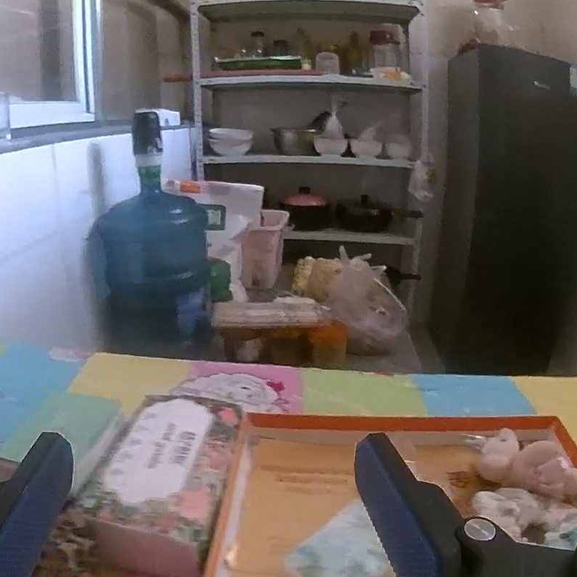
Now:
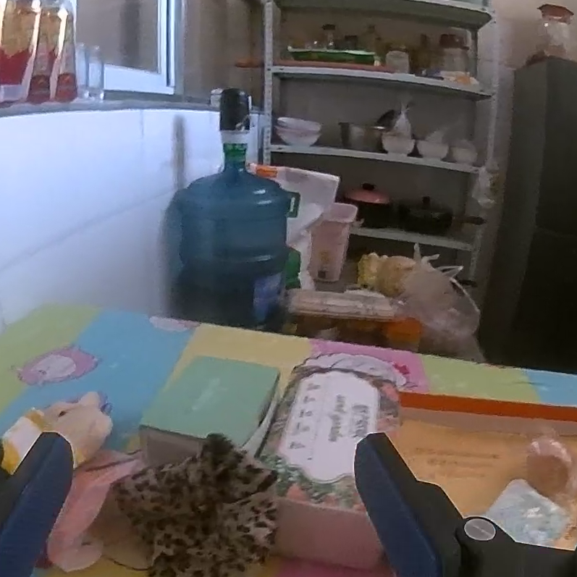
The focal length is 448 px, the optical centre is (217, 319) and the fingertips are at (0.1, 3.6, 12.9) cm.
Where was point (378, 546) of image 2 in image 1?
[194, 562]
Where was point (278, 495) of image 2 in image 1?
[87, 516]
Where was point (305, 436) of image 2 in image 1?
[128, 463]
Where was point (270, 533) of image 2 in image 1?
[83, 548]
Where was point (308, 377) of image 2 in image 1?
[150, 406]
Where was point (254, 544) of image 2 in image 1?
[65, 557]
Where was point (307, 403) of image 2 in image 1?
[139, 432]
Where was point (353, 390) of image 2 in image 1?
[187, 417]
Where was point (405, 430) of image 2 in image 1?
[261, 449]
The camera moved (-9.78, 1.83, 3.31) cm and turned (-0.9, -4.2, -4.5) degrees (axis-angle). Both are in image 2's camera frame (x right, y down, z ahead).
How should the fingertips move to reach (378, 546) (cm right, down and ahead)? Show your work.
Match in image 1: (194, 562)
Lens distortion: too large to triangulate
Depth: about 21.0 cm
Right of the camera: about 8.8 cm
Down from the camera: about 12.4 cm
From the fingertips = (right, down, depth) - fingertips = (8.8, 12.4, 21.0) - (0.1, 3.6, 12.9) = (8.7, 8.8, 8.1) cm
Would the fingertips close on that exact spot? no
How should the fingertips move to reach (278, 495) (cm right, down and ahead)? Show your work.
Match in image 1: (87, 516)
Lens distortion: too large to triangulate
Depth: about 21.8 cm
Right of the camera: about 3.2 cm
Down from the camera: about 9.1 cm
From the fingertips = (right, down, depth) - fingertips = (3.2, 9.1, 21.8) - (0.1, 3.6, 12.9) = (3.1, 5.5, 8.9) cm
Would the fingertips close on that exact spot? no
